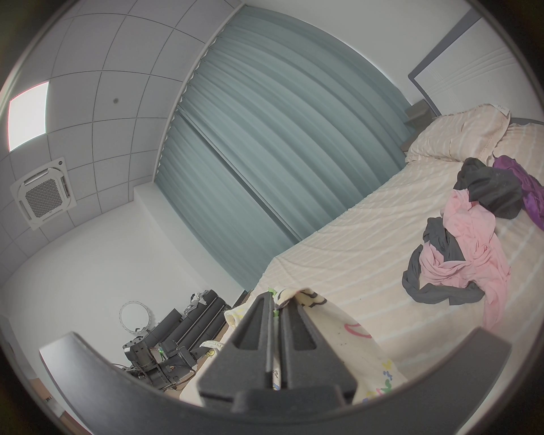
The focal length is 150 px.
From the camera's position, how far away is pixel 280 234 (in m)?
1.701

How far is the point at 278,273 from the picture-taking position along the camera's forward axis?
1103 millimetres

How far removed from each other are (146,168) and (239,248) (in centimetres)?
230.2

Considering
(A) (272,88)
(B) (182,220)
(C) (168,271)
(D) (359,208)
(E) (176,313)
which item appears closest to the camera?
(D) (359,208)

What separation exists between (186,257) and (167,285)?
2.013ft

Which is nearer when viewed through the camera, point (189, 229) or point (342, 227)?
point (342, 227)

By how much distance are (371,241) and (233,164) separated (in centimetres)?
154.2

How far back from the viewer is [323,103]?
1.032 metres

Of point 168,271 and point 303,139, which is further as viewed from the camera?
point 168,271

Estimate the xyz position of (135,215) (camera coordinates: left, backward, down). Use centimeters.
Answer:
(265.3, -223.0, -5.5)

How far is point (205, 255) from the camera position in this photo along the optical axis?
244.9 centimetres

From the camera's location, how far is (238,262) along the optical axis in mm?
2238

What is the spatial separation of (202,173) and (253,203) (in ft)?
2.899

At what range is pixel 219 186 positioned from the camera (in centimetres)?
181.2

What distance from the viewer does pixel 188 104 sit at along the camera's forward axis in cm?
154.0

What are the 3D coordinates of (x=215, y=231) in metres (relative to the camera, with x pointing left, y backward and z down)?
(0.862, -2.184, 0.216)

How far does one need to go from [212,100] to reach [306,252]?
1941mm

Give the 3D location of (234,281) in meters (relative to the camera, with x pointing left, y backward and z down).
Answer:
(0.671, -2.494, 1.157)

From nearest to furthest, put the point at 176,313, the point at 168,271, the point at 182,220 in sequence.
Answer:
the point at 176,313, the point at 168,271, the point at 182,220

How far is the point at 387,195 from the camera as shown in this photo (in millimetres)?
722

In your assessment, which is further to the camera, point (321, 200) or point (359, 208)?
point (321, 200)

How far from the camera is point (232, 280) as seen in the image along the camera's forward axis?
2.487 m

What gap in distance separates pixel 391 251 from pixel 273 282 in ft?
2.656
